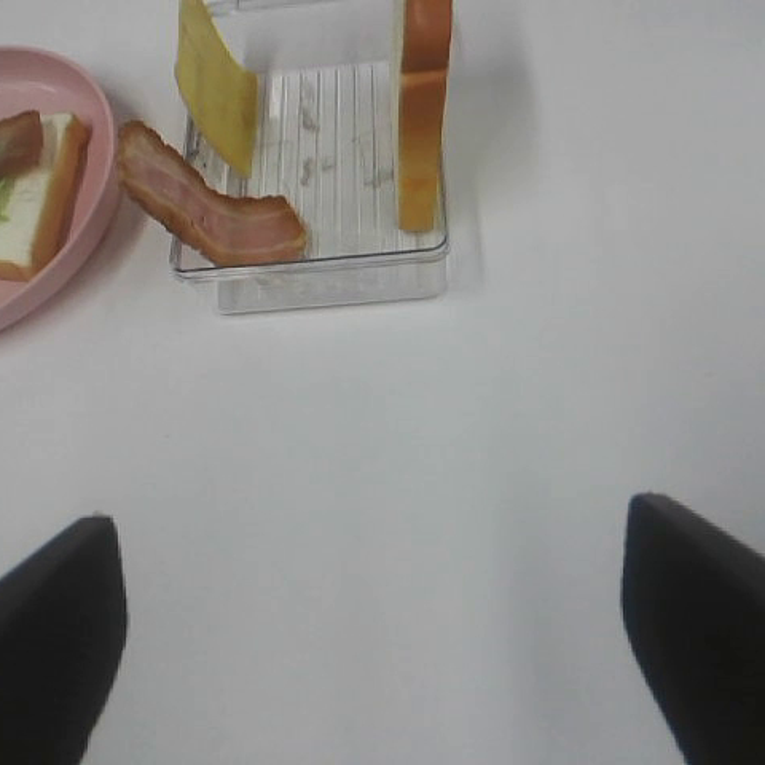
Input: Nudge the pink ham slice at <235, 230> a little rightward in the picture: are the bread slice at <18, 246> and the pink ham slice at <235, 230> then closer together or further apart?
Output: Further apart
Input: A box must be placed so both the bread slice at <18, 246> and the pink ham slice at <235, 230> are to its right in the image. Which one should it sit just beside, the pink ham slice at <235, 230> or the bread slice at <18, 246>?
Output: The bread slice
